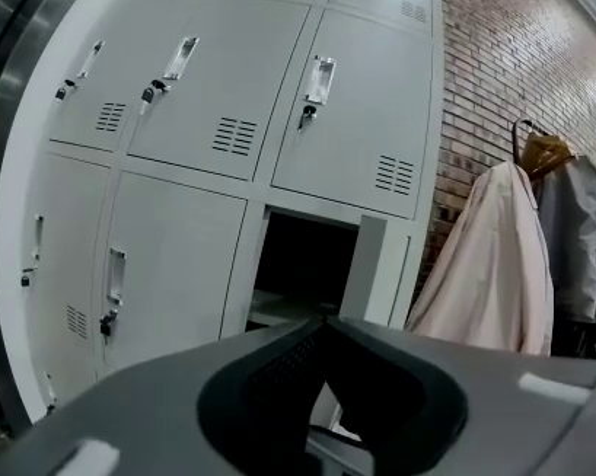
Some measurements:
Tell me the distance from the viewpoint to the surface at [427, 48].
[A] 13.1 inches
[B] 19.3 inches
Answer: [A]
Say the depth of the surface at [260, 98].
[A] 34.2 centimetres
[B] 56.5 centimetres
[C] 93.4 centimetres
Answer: [A]
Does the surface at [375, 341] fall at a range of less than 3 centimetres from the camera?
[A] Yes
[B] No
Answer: [B]
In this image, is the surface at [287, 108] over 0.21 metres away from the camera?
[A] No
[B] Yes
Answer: [B]
